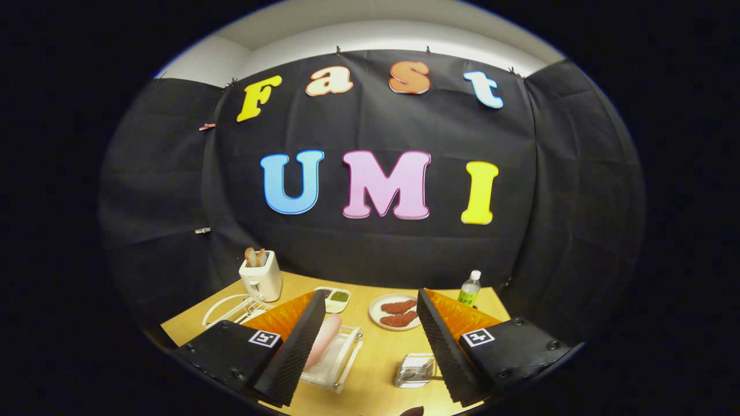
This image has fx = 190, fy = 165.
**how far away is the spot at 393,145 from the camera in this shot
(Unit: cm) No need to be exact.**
approximately 70 cm

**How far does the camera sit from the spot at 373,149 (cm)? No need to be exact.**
approximately 71 cm

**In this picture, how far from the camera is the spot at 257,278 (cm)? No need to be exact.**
approximately 52 cm

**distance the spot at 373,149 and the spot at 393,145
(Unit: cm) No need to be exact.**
approximately 8 cm

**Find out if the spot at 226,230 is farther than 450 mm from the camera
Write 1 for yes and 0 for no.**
1

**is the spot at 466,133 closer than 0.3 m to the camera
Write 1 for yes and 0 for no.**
0

